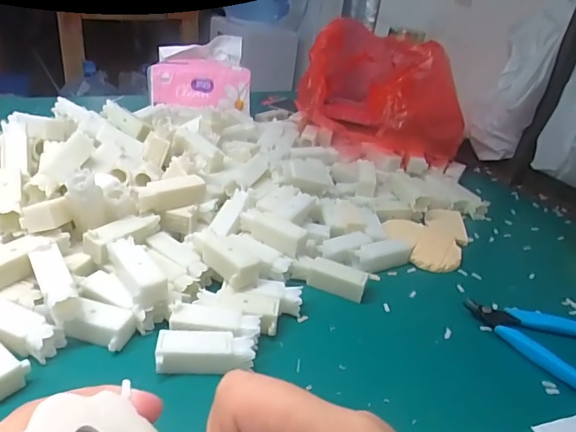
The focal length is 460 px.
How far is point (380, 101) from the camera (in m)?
0.570
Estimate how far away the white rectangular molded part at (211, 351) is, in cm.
29.7
